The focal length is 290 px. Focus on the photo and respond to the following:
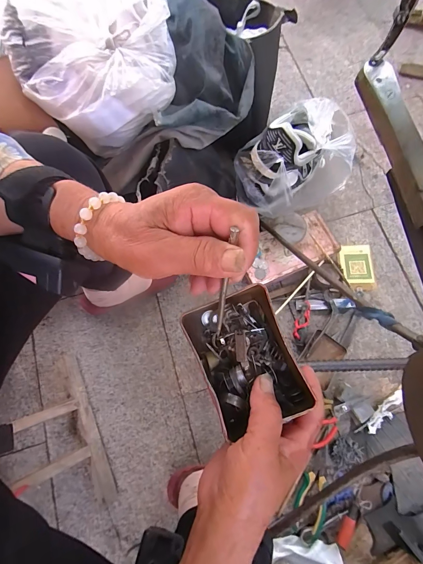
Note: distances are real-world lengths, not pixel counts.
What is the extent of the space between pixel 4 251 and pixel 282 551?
680mm

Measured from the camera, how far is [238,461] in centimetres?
20.4

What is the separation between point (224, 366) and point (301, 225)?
0.490 metres

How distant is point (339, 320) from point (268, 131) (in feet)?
1.422

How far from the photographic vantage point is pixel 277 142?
0.564 meters

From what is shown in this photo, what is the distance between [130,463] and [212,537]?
0.492 m

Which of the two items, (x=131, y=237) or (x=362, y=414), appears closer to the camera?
(x=131, y=237)

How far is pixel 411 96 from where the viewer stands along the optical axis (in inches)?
33.06

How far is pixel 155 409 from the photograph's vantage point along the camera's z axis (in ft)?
2.089

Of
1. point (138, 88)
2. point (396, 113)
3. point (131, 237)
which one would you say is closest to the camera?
point (131, 237)

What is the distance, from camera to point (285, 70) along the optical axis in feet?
2.783

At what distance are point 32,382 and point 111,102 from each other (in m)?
0.601

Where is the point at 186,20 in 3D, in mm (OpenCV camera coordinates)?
(-46, -478, 535)

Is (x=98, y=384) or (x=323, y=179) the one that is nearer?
(x=98, y=384)

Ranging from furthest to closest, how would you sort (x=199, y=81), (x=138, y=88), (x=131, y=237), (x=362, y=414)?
(x=362, y=414) > (x=199, y=81) > (x=138, y=88) > (x=131, y=237)

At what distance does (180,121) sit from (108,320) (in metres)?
0.458

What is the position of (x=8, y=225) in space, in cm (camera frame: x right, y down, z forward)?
(-16.5, -4.6, 23.8)

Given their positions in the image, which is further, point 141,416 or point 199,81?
point 141,416

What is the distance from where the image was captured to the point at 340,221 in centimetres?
74.5

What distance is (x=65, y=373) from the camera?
25.20 inches

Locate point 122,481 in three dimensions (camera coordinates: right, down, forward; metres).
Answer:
(-0.183, 0.411, 0.601)

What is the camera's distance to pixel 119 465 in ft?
1.987

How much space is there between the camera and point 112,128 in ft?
1.679
